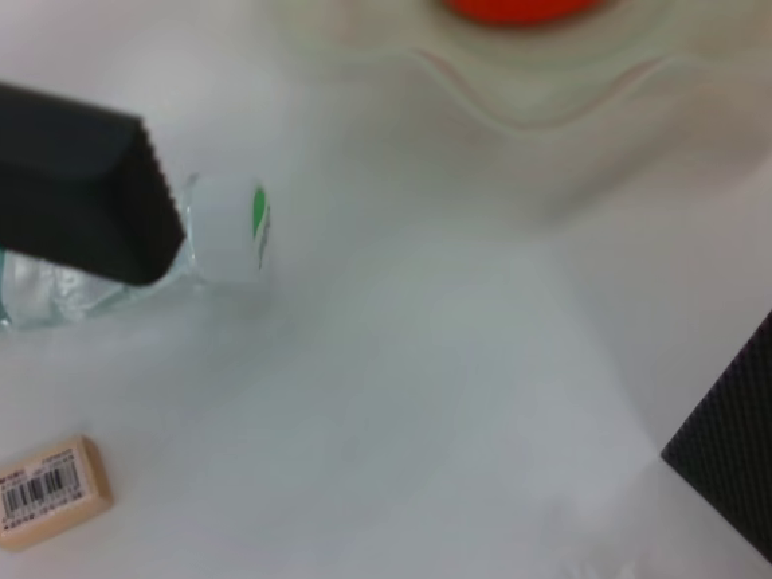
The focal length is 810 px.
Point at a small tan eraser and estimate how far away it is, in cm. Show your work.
Position in the image: (53, 491)
Endpoints: (30, 458), (61, 531)
Span in pixels = √((61 − 30)² + (531 − 458)²) = 79 px
Physical span ≈ 2.3 cm
Depth = focal length × physical span / span in pixels = 810 × 2.3 / 79 = 23.6 cm
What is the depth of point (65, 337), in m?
0.27
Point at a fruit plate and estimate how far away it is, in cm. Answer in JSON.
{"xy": [545, 77], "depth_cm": 29.0}
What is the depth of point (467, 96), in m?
0.29
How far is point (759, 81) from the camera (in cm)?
28.1
